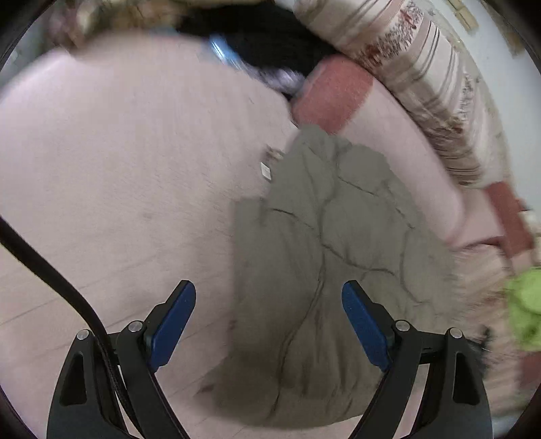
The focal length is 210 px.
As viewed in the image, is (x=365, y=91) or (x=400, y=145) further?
(x=400, y=145)

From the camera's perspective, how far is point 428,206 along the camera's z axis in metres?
0.503

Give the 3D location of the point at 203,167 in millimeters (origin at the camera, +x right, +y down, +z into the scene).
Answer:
(-73, -64, 215)

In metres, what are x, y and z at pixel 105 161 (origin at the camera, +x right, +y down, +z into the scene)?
(-0.163, -0.064, 0.150)

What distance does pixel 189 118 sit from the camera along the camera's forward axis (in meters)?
0.229

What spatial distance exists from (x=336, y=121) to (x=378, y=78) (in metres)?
0.178

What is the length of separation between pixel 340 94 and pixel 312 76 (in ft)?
0.279

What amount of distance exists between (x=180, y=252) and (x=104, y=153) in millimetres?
133

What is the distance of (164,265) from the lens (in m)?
0.154

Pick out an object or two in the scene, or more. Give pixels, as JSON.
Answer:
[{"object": "black cable", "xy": [50, 274]}]

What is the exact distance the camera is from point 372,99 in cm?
35.6

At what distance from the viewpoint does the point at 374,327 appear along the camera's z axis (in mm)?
70

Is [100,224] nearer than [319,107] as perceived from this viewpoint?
Yes

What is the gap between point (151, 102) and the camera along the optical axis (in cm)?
20.4

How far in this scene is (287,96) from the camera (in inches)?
16.14

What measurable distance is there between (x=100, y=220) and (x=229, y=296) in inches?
5.28

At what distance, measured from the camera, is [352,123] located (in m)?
0.383

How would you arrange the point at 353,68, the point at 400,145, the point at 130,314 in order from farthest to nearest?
the point at 400,145 → the point at 353,68 → the point at 130,314
